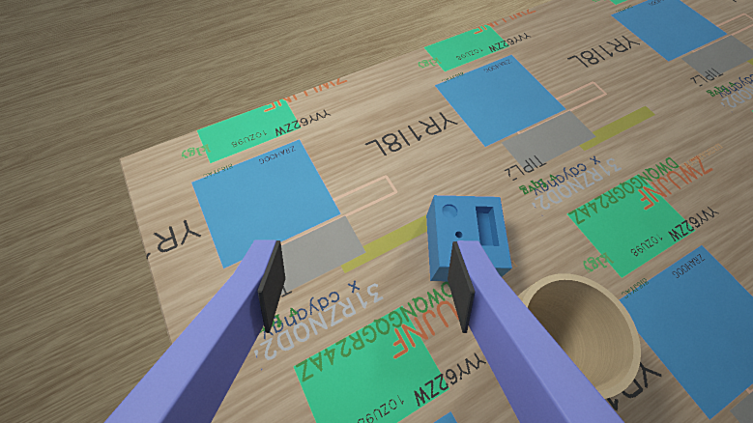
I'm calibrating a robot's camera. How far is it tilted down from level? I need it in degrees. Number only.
64
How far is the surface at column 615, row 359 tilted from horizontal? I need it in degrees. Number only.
88
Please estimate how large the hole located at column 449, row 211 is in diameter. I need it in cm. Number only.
1.4
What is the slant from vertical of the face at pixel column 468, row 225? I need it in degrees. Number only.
90
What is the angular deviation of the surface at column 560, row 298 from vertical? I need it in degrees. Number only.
7
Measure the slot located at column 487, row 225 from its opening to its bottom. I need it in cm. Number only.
1.4
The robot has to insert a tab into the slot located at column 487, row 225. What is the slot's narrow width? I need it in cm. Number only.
1.6
